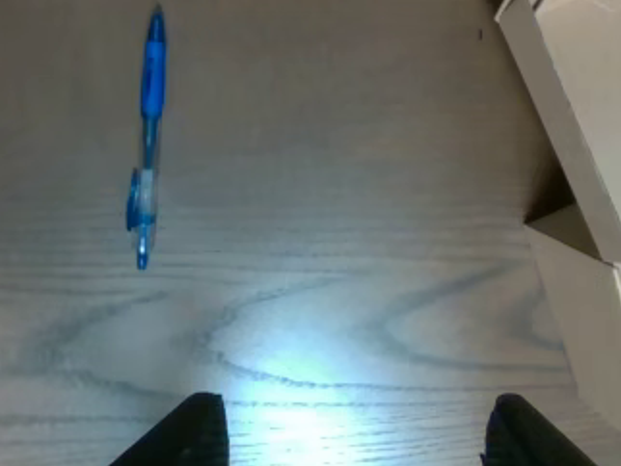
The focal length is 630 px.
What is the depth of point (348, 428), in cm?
40.9
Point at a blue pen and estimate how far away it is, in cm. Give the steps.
Pixel: (139, 214)
Opposite edges: (137, 266), (155, 11)
Apparent size = sqrt((155 - 137)^2 + (266 - 11)^2) = 256 px
Real size ≈ 14.4 cm
Distance = focal length * real size / apparent size = 630 * 14.4 / 256 = 35.4 cm
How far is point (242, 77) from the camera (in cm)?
35.7
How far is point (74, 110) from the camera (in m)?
0.344
